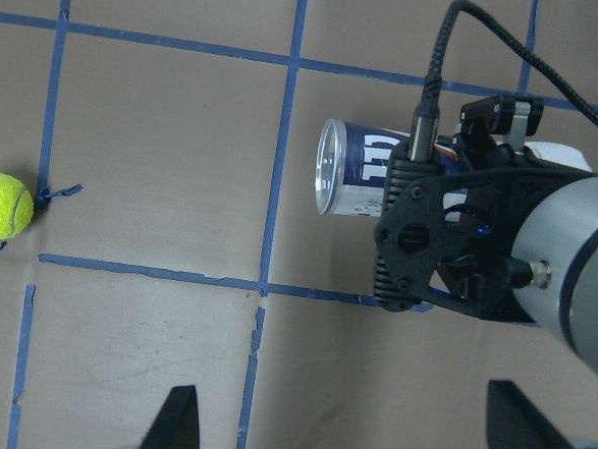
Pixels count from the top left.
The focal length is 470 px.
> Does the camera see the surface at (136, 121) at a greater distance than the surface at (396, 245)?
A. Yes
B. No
A
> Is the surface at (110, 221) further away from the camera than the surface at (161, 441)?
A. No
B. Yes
B
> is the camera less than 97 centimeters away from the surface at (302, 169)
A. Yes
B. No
A
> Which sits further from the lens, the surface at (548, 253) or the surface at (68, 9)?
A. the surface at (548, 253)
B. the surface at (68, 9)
B
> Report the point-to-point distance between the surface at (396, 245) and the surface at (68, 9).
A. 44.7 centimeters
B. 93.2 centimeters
A
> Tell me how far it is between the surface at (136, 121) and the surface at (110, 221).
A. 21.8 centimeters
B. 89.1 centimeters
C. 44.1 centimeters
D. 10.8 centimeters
D
